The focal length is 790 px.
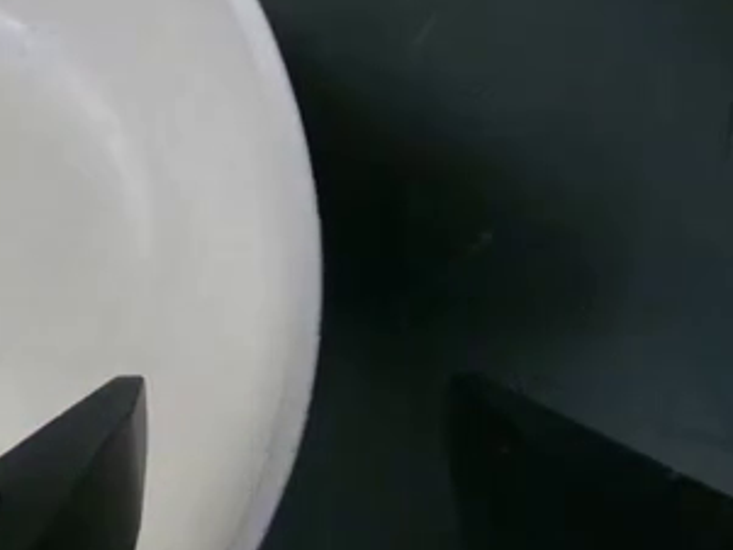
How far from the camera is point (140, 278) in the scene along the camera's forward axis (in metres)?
0.158

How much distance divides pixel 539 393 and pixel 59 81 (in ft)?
0.400

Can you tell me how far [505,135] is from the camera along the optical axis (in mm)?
169

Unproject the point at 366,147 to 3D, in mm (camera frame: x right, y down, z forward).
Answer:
(-1, -27, 169)

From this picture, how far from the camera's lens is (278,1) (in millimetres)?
164

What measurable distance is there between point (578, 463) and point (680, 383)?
10.9 centimetres

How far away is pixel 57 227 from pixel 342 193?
0.203 feet

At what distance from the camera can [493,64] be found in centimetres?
16.7

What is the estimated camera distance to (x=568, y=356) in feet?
0.585

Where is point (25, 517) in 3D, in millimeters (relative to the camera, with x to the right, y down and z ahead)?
(-28, 20, 60)

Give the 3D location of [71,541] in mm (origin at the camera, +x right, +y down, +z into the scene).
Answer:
(-26, 24, 66)

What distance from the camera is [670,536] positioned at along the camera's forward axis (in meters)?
0.067

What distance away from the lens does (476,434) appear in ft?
0.318

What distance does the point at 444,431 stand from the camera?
18.2 cm

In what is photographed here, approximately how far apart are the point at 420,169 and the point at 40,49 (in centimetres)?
8.3

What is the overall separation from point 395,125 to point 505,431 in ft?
0.305

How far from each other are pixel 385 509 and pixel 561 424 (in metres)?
0.102

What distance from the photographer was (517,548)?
0.291 ft
